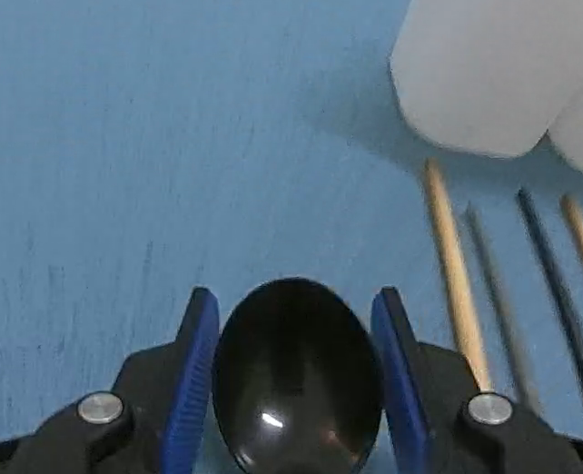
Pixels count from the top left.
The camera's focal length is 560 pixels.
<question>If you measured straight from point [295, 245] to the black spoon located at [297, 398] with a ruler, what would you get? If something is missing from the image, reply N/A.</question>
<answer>~6.9 centimeters</answer>
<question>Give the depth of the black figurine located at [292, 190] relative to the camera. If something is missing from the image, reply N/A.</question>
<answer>N/A</answer>
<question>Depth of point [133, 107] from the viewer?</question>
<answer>~18.4 centimeters</answer>
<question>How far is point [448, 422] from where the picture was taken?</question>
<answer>~8.1 centimeters</answer>
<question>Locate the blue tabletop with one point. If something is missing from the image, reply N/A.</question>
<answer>[19, 120]</answer>
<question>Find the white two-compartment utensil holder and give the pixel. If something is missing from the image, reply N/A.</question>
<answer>[563, 11]</answer>
